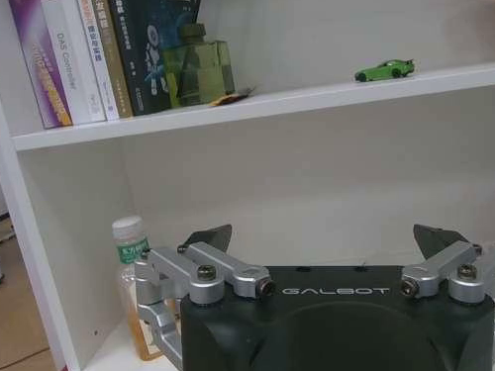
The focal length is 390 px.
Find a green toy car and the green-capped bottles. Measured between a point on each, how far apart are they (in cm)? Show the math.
Green toy car: pixel (386, 71), depth ≈ 52.4 cm
Green-capped bottles: pixel (132, 248), depth ≈ 54.1 cm
Offset in the image plane ≈ 42.8 cm
Depth offset = 54.1 − 52.4 = 1.7 cm
Straight-line distance = √(offset in the image plane² + depth offset²) = √(42.8² + 1.7²) = 42.8 cm
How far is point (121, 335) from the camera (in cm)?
62.3
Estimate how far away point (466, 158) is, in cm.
70.8
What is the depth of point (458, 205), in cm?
72.6
